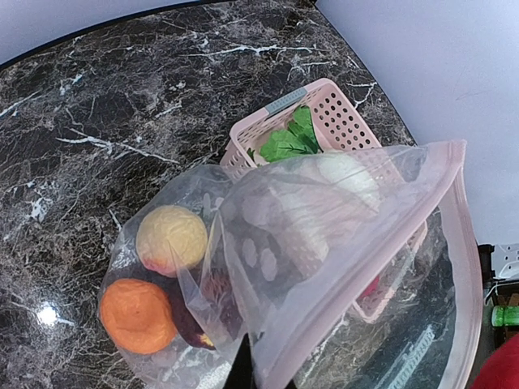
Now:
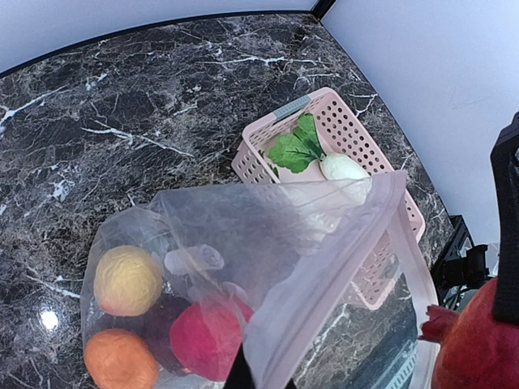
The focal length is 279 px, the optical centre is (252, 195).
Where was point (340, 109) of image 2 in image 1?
[339, 102]
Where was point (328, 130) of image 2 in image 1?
[326, 124]
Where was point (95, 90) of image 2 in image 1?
[70, 94]
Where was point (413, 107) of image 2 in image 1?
[415, 96]
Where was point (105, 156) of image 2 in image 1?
[82, 169]
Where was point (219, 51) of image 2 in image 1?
[205, 41]
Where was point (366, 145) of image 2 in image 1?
[367, 141]
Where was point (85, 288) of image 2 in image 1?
[73, 313]
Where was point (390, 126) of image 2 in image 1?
[390, 116]
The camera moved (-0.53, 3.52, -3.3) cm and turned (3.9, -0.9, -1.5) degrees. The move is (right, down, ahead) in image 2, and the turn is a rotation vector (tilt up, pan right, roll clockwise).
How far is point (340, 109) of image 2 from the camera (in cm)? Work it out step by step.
Match in image 1: (339, 102)
Lens distortion: too large to triangulate
Depth by eye ~ 43.8 cm
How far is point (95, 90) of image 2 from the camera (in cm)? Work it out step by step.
Match in image 1: (70, 94)
Lens distortion: too large to triangulate
Depth by eye ~ 35.9 cm
